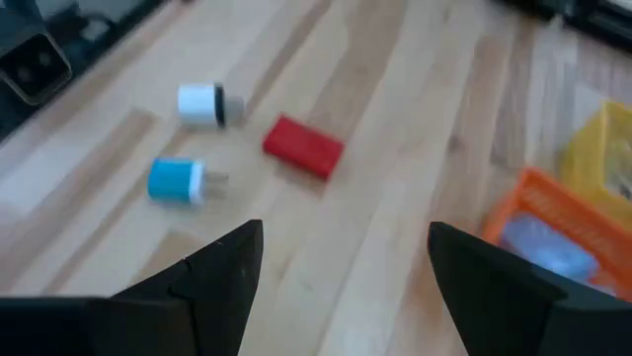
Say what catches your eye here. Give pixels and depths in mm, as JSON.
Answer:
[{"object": "red flat rectangle", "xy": [303, 146], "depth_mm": 263}, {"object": "white cube", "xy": [202, 104], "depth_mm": 253}, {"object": "light-blue cube", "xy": [178, 180], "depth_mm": 221}]

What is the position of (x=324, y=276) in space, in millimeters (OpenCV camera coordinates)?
(6, 71, 239)

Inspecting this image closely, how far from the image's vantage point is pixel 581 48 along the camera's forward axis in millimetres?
421

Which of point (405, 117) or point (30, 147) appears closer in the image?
point (30, 147)

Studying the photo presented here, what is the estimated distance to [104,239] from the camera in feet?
0.730

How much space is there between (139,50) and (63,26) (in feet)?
0.191

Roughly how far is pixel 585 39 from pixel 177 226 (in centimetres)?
55.4

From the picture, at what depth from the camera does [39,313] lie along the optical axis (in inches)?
1.40

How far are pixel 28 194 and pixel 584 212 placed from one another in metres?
0.418

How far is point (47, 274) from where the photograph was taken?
0.208 m

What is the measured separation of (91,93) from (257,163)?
0.501ft

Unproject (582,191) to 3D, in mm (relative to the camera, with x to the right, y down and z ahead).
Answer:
(224, 9, 268)

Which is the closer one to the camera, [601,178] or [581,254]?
[581,254]

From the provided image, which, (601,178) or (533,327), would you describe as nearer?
(533,327)

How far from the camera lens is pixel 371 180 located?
28.1cm

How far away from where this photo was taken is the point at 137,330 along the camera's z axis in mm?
45

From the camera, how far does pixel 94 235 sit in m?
0.223

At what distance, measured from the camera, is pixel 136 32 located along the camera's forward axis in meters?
0.304
